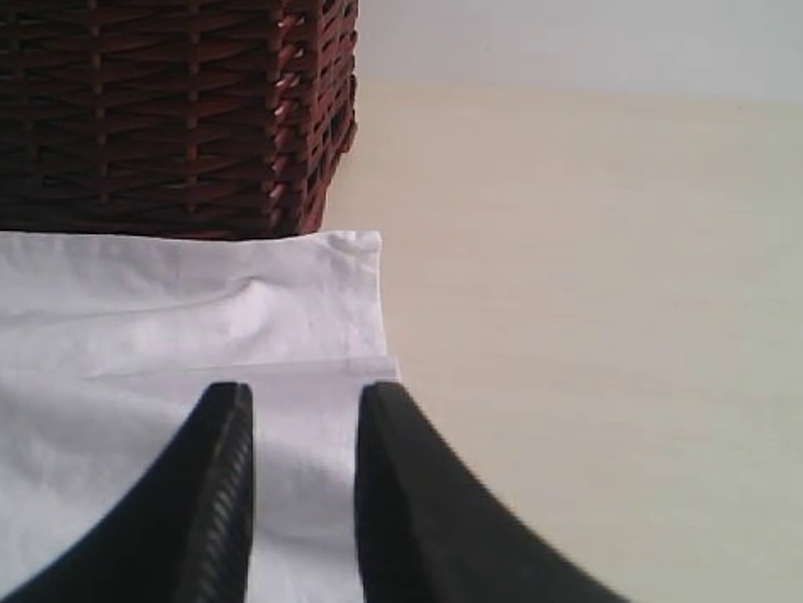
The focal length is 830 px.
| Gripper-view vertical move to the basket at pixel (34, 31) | up |
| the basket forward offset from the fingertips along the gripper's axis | 27.6 cm |
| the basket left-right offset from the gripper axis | 11.6 cm to the left |
